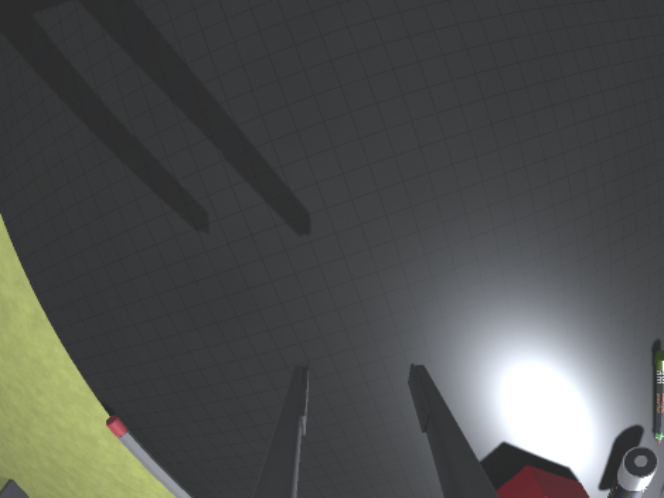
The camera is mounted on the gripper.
the battery @ 632,478 z-depth: 0.18 m.
camera range to the spot at pixel 191,412: 0.17 m.
the spot at pixel 574,238 depth from viewpoint: 0.15 m.
Distance (the spot at pixel 459,6, the pencil @ 157,468): 0.29 m.
measured depth of the spot at pixel 300,65: 0.12 m.
the pencil @ 157,468 camera depth: 0.18 m.
d(the spot at pixel 228,464, the battery @ 632,478): 0.29 m.
the spot at pixel 88,150 distance to camera: 0.13 m.
